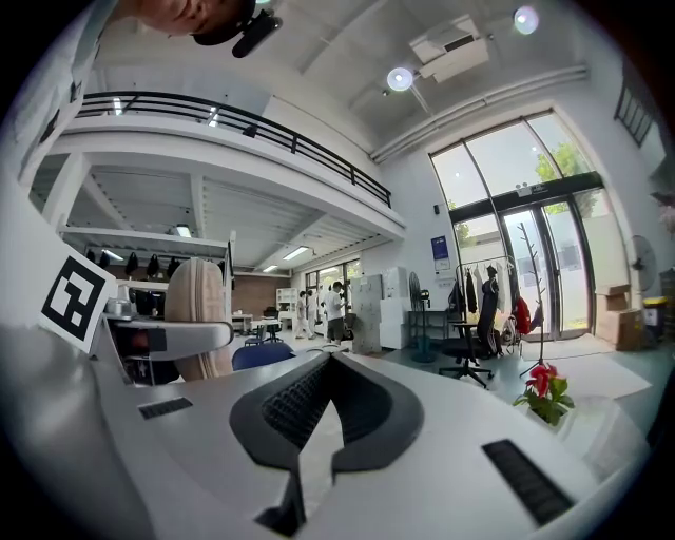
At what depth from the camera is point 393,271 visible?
10.892ft

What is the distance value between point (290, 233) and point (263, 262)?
1.995 metres

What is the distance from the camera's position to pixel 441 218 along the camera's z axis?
2.860 metres

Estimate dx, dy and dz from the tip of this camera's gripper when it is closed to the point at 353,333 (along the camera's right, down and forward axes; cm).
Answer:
(53.0, 138.8, 371.8)

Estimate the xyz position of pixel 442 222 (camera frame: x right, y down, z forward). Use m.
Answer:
(2.277, -1.124, 2.841)

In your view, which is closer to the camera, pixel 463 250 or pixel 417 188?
pixel 463 250

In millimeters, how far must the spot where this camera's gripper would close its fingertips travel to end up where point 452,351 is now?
1938

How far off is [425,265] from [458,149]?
304.7cm

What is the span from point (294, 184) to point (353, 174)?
1.688 m

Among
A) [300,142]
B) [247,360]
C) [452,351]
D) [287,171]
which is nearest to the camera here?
[247,360]

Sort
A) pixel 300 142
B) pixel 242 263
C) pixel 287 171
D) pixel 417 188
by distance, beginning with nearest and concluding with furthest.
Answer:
1. pixel 287 171
2. pixel 300 142
3. pixel 417 188
4. pixel 242 263

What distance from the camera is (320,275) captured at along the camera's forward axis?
5894 millimetres

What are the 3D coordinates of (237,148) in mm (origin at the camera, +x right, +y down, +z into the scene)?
(-1050, -1416, 1325)

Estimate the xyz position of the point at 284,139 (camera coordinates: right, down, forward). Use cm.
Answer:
(-78.0, -219.1, 204.2)

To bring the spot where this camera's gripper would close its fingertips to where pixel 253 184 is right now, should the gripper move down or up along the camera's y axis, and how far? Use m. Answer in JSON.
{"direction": "up", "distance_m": 1.144}

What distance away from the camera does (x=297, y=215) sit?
2918 millimetres

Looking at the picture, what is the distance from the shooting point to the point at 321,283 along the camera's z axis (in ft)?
18.941

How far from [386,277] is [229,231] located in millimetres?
3695

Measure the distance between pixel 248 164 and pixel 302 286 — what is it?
4548 millimetres

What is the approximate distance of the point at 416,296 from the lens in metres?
2.482

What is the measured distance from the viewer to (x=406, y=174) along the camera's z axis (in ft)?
11.309

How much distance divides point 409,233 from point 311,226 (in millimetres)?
2215

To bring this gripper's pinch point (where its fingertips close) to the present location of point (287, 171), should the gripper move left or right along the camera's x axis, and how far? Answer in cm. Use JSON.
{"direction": "left", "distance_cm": 56.1}

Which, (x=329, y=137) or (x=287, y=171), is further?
(x=329, y=137)

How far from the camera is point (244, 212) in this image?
2.593 metres

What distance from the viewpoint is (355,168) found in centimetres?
295.3
